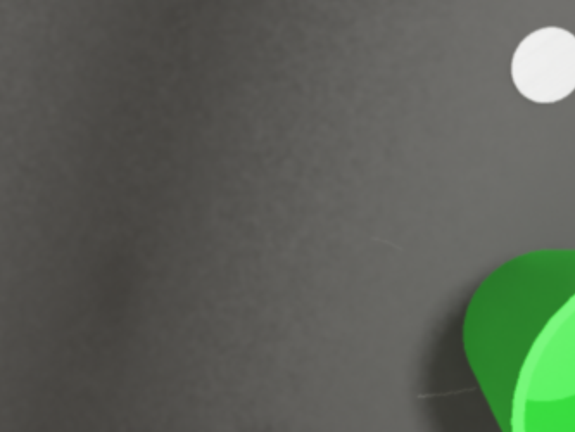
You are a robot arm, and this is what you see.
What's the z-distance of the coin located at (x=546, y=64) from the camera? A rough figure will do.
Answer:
0.27 metres
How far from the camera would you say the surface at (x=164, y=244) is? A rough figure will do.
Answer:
0.27 metres
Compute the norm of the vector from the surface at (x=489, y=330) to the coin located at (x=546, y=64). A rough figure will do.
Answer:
0.09 metres
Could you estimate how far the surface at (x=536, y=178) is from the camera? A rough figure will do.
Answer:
0.27 metres
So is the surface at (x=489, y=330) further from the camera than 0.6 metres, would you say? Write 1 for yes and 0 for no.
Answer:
0
